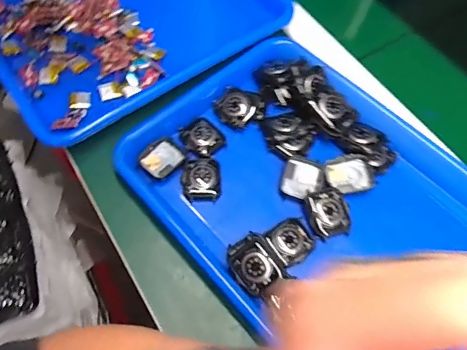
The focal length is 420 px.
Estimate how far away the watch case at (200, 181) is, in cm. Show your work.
Edges: (200, 156), (200, 200)
Real span ≈ 4.4 cm
Apparent span = 200 - 156 = 44 px
Distance from the camera = focal length * real span / apparent span = 420 * 4.4 / 44 = 42.0 cm
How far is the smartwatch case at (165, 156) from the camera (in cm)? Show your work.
Edges: (146, 172), (175, 144)
Real span ≈ 4.1 cm
Apparent span = sqrt((175 - 146)^2 + (172 - 144)^2) = 40 px
Distance from the camera = focal length * real span / apparent span = 420 * 4.1 / 40 = 43.0 cm
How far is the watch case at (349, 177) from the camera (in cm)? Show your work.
Edges: (324, 174), (374, 174)
Real span ≈ 4.9 cm
Apparent span = 374 - 324 = 50 px
Distance from the camera = focal length * real span / apparent span = 420 * 4.9 / 50 = 41.2 cm
